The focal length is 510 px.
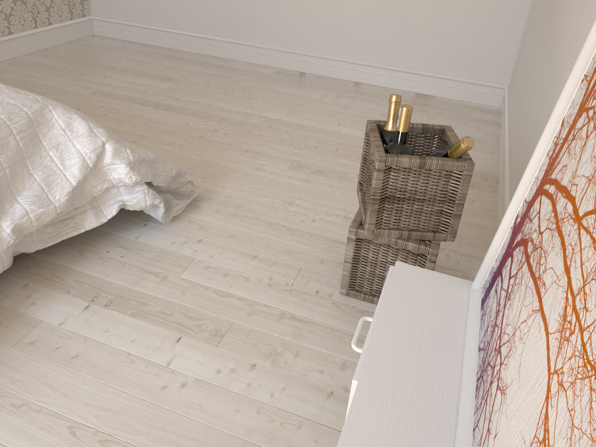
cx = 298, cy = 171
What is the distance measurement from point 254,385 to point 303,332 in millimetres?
239

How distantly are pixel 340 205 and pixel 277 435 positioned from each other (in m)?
1.11

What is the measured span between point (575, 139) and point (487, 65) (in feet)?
9.47

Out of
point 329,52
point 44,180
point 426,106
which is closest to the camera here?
point 44,180

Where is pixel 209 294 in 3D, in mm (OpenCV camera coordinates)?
(-285, 396, 1661)

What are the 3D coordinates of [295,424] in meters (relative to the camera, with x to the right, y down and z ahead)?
(-0.01, 0.63, 1.27)

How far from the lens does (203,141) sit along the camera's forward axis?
2.66 m

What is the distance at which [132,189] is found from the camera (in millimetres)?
1817

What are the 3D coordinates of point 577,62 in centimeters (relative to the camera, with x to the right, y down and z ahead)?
(45, -18, 83)

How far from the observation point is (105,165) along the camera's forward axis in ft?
5.71

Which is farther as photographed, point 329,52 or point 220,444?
point 329,52

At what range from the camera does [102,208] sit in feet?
5.89

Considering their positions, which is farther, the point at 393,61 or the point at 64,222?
the point at 393,61

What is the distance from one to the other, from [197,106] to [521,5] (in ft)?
6.86

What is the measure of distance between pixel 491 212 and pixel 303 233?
864 mm

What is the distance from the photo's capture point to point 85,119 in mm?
1749

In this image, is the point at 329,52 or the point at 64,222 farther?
the point at 329,52

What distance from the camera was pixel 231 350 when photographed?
4.81 ft

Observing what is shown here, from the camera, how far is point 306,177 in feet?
7.89

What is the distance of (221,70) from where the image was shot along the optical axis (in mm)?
3755

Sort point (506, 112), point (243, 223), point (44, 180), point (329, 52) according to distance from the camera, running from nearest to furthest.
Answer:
point (44, 180)
point (243, 223)
point (506, 112)
point (329, 52)

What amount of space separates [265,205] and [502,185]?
108 cm

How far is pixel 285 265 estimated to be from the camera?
71.6 inches
